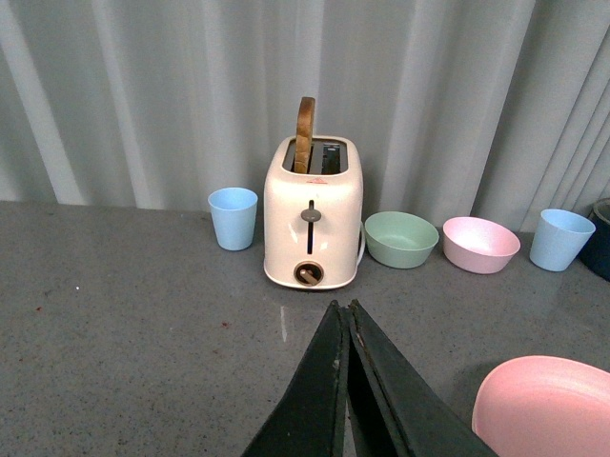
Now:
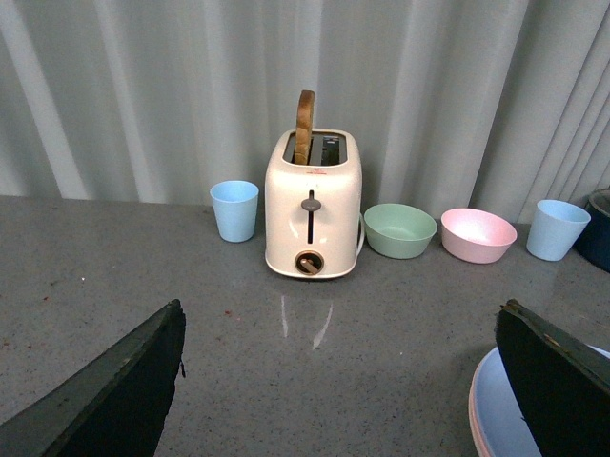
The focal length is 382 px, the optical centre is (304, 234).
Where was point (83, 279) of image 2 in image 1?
[77, 288]
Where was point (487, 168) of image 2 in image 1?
[490, 176]
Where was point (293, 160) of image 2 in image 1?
[292, 168]
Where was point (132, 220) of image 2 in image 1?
[128, 226]
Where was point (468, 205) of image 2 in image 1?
[470, 213]
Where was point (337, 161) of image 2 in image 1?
[338, 169]
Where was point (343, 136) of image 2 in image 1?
[344, 143]
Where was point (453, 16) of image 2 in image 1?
[456, 22]
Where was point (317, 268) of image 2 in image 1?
[317, 278]
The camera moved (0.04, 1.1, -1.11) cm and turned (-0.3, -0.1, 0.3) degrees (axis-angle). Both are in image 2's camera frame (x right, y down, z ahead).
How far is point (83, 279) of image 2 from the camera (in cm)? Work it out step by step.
Match in image 1: (77, 288)
Lens distortion: small
Without the rotation = (77, 288) rotated by (0.3, 0.1, -0.3) degrees = (78, 287)
Disparity in y = 287 − 279 = 8 px, too small to triangulate
Depth ≈ 54.4 cm
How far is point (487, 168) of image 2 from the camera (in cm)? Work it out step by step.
Match in image 1: (490, 176)
Lens distortion: small
Without the rotation = (490, 176) rotated by (0.3, 0.1, -0.3) degrees = (491, 173)
Disparity in y = 173 − 168 = 5 px, too small to triangulate
Depth ≈ 70.9 cm
